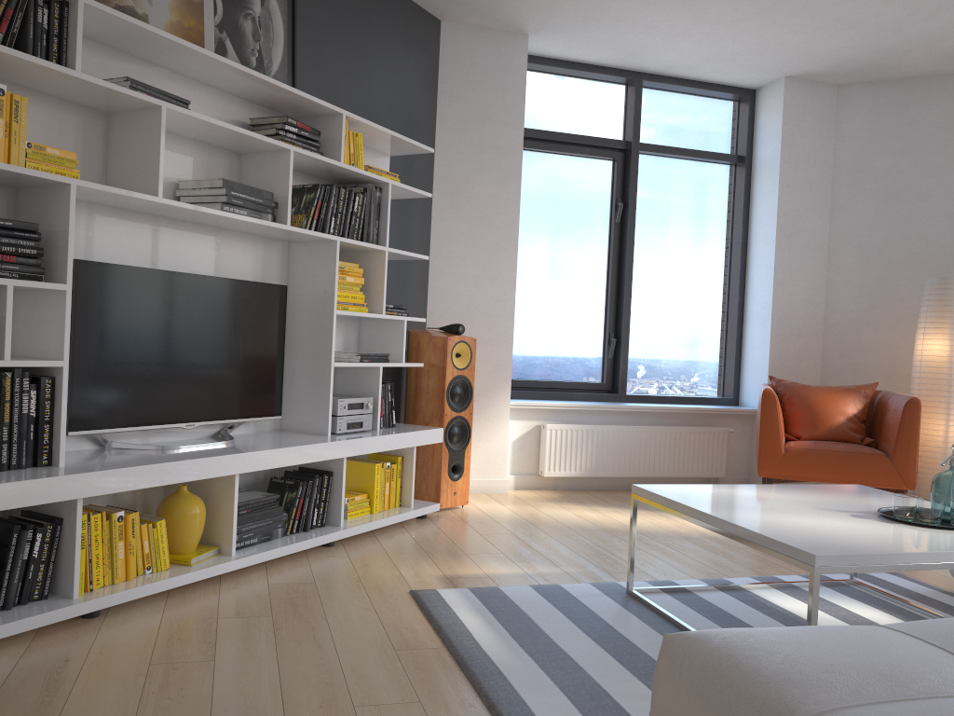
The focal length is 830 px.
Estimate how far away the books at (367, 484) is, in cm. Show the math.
Edge pixels: (370, 461), (370, 513)
Actual span ≈ 27.0 cm
Span in the image = 513 - 461 = 52 px
Distance = focal length · actual span / span in the image = 830 · 27.0 / 52 = 431.0 cm
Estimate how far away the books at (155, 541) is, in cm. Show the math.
Edge pixels: (151, 516), (166, 570)
Actual span ≈ 20.7 cm
Span in the image = √((166 - 151)² + (570 - 516)²) = 56 px
Distance = focal length · actual span / span in the image = 830 · 20.7 / 56 = 306.8 cm
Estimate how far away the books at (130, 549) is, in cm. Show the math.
Edge pixels: (131, 510), (130, 580)
Actual span ≈ 25.1 cm
Span in the image = √((131 - 130)² + (580 - 510)²) = 70 px
Distance = focal length · actual span / span in the image = 830 · 25.1 / 70 = 297.6 cm
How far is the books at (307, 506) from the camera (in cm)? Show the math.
Edge pixels: (308, 474), (304, 531)
Actual span ≈ 26.6 cm
Span in the image = √((308 - 304)² + (531 - 474)²) = 57 px
Distance = focal length · actual span / span in the image = 830 · 26.6 / 57 = 387.3 cm
